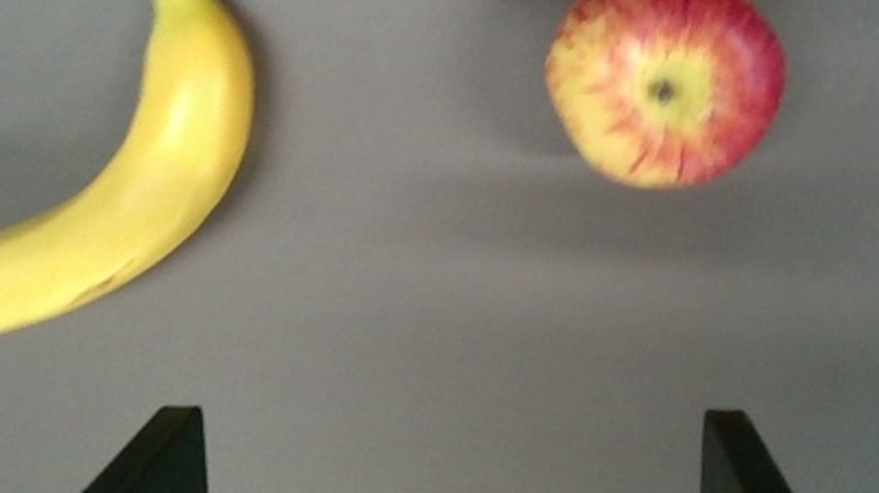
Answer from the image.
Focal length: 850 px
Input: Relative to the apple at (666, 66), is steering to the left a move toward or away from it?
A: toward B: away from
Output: B
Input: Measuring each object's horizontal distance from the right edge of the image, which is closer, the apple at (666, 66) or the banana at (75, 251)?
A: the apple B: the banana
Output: A
